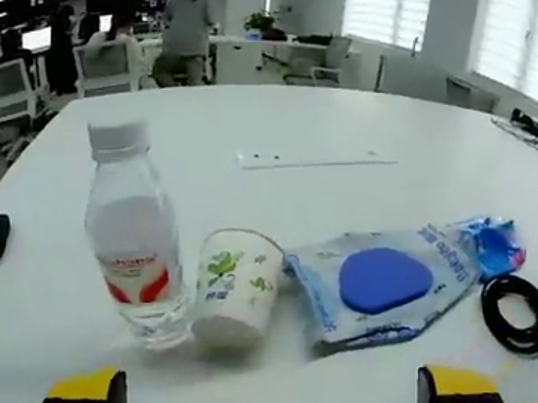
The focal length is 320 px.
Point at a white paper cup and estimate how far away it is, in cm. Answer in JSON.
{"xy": [239, 265], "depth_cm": 22.9}
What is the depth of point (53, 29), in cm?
211.1
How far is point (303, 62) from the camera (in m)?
3.064
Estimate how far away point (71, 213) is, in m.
0.357
